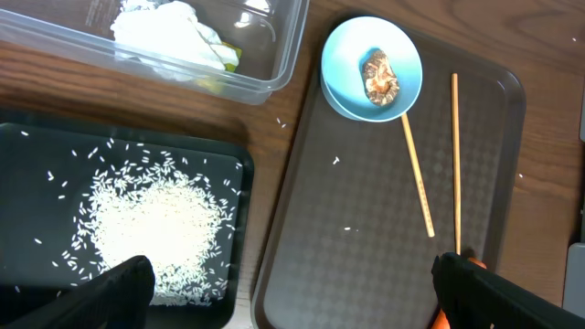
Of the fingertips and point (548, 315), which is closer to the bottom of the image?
Point (548, 315)
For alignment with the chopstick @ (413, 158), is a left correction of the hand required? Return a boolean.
False
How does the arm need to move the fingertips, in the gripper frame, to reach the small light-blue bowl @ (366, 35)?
8.9 cm right, 5.6 cm up, 32.4 cm forward
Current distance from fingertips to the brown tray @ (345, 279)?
About 28.2 cm
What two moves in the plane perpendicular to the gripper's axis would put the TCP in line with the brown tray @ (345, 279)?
6.1 cm right, 20.4 cm down
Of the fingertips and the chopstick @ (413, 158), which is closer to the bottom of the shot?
The fingertips
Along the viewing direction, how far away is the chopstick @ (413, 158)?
About 38.0 cm
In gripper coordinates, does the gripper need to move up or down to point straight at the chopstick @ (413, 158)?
Down
